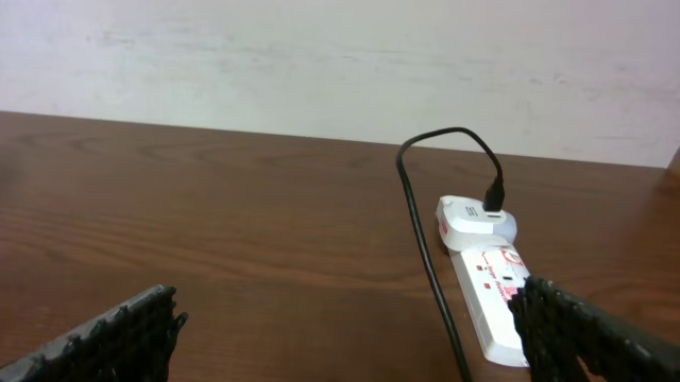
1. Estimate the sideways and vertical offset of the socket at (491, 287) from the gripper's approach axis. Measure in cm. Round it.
Go 13 cm to the right and 13 cm down.
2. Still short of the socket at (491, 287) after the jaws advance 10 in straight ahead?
Nope
